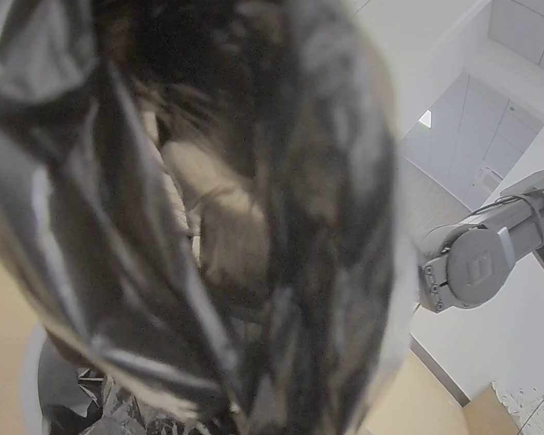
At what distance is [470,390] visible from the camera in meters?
1.53

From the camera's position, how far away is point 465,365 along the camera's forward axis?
161.3cm

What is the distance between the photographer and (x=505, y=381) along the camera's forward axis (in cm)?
139.9

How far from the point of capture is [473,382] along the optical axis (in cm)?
153.6

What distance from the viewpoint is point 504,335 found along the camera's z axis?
150.6cm

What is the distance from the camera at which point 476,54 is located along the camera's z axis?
210.5cm
